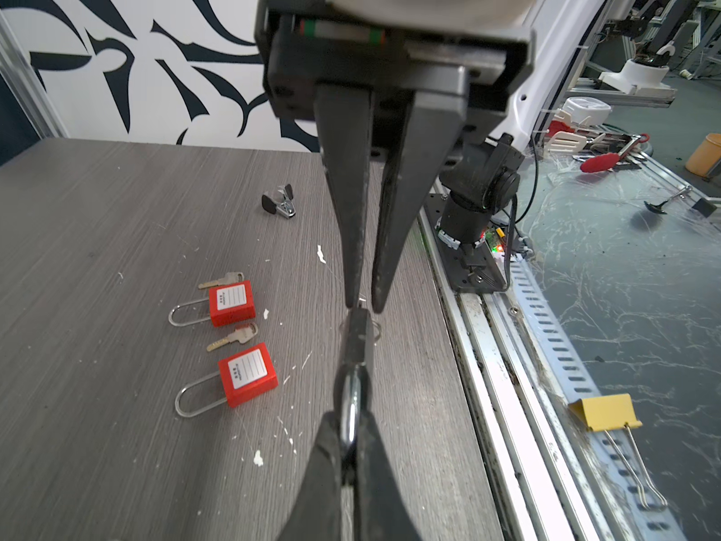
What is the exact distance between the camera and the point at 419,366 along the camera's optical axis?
1.067 ft

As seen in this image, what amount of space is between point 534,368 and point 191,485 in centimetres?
33.5

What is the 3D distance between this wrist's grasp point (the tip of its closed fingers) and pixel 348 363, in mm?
21

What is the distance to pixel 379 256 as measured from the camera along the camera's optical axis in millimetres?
118

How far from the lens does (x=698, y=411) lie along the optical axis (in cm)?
31.9

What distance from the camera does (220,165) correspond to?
0.546 m

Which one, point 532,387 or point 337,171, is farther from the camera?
point 532,387

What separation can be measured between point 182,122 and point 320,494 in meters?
0.748

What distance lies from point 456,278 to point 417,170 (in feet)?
1.030

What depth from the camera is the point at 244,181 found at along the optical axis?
521mm

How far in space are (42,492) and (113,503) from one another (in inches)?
2.15

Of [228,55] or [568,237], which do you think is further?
[228,55]

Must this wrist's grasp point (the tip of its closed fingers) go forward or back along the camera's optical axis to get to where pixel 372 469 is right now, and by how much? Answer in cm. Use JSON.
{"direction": "back", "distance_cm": 2.5}

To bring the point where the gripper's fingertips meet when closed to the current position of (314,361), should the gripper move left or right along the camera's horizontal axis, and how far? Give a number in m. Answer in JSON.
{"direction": "left", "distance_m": 0.043}

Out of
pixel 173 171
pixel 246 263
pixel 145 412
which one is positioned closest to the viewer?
pixel 145 412

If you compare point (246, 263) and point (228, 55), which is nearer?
point (246, 263)

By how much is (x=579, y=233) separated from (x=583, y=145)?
321mm

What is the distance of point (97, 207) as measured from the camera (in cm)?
43.8

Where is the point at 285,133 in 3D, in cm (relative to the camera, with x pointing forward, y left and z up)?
(64.7, 16.5, 28.4)

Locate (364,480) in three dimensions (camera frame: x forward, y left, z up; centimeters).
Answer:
(6.8, -0.1, -4.3)

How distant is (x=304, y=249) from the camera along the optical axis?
422 millimetres

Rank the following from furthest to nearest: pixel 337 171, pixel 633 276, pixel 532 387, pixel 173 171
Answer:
1. pixel 173 171
2. pixel 633 276
3. pixel 532 387
4. pixel 337 171

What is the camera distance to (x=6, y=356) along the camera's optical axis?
28.1 centimetres

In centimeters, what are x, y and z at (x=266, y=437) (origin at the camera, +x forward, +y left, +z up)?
(26.4, 8.2, -13.4)

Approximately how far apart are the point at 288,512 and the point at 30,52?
0.826 meters

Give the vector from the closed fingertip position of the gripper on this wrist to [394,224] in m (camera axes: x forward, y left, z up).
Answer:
(0.018, -0.018, 0.063)

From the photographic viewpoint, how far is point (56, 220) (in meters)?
0.410
